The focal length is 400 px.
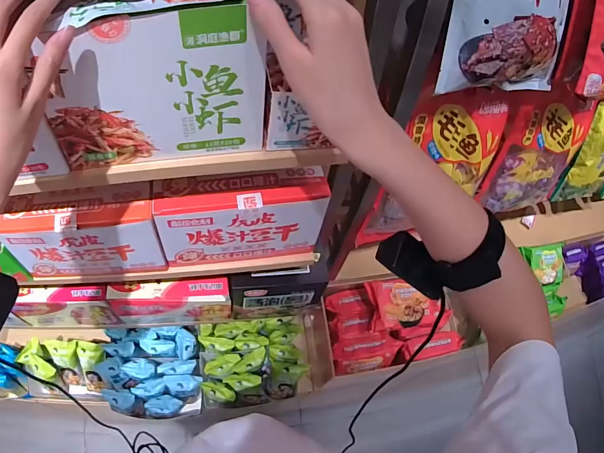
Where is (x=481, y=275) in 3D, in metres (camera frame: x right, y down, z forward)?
(0.133, 0.035, 0.268)

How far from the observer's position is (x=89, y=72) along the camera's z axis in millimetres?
239

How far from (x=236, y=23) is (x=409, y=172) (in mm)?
150

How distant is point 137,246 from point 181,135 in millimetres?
190

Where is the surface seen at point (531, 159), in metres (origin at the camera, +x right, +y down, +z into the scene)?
(0.454, -0.118, 0.671)

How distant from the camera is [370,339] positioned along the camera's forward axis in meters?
0.859

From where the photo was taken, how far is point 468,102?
21.33 inches

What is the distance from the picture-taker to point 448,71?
1.325 feet

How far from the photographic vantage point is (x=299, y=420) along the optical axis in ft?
4.794

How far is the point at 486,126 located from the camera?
56.6 cm

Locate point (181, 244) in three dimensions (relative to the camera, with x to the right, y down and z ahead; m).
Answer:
(-0.147, 0.023, 0.471)

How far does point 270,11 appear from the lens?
21.3 centimetres

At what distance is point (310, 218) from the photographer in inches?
19.02

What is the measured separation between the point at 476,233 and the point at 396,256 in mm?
72

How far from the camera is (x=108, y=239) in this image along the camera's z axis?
0.418 meters
